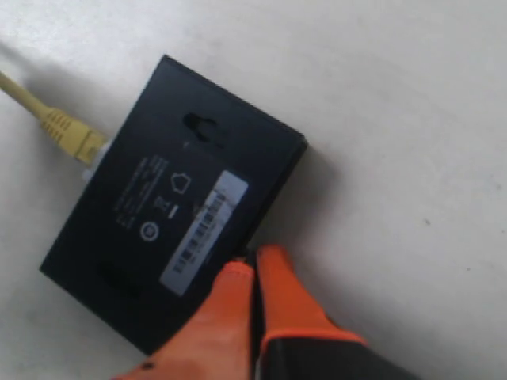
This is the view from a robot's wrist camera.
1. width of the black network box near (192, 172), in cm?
4.9 centimetres wide.
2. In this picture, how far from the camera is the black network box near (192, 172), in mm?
Around 112 millimetres.
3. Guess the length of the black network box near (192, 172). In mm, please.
I'd guess 77 millimetres.
